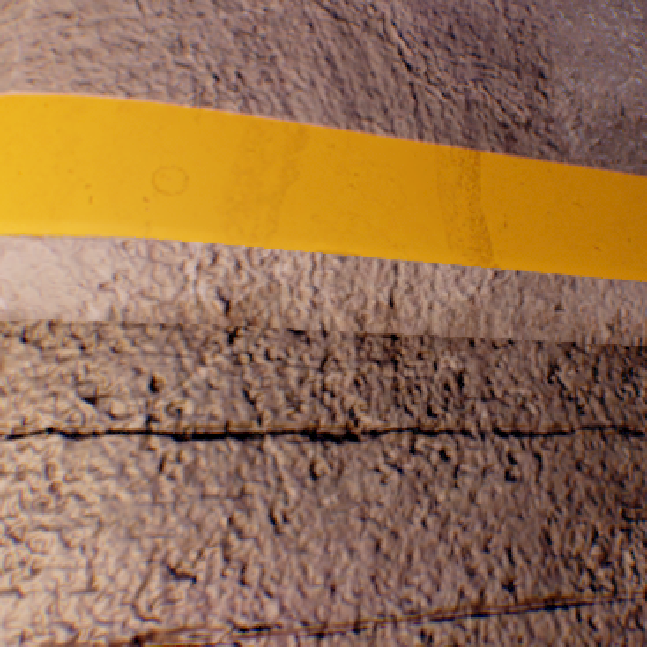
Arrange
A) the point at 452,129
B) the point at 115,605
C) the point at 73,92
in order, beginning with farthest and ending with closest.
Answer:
the point at 452,129
the point at 73,92
the point at 115,605

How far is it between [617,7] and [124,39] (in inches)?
55.6

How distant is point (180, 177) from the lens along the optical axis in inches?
49.6

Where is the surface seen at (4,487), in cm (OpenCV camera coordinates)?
(-59, 31, 121)

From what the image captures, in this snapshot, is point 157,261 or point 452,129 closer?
point 157,261

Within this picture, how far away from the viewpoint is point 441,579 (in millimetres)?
1257

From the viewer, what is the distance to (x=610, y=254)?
1407 millimetres

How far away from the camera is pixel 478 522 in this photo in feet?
4.24

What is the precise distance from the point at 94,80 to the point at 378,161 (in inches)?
25.3

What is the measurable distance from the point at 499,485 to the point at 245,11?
50.6 inches

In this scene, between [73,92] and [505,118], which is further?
[505,118]

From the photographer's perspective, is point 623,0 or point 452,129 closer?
point 452,129

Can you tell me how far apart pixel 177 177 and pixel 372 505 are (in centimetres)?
83

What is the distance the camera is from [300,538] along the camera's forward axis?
123 centimetres

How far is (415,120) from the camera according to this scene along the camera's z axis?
138 centimetres

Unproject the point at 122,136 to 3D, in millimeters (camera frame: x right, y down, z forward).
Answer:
(-420, -406, 1265)

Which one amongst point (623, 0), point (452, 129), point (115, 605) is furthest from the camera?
point (623, 0)

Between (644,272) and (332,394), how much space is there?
90cm

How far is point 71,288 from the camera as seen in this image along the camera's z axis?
4.08ft

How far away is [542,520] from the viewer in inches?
51.8

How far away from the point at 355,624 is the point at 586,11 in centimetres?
175

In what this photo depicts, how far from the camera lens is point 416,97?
54.7 inches

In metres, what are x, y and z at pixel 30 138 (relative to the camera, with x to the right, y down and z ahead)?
(-0.60, -0.39, 1.27)
